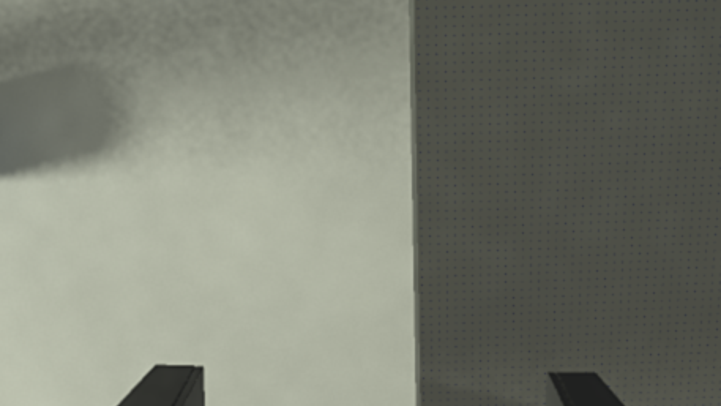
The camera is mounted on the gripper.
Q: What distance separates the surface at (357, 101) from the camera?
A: around 11.9 inches
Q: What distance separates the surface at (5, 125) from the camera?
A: around 11.9 inches
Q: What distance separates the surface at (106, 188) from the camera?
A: around 12.1 inches
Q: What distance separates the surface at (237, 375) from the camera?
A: around 12.8 inches
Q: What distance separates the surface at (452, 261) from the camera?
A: around 50.0 inches
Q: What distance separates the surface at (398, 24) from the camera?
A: around 11.6 inches
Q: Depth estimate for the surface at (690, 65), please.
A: around 47.6 inches
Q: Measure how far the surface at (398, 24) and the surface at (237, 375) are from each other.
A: around 5.9 inches
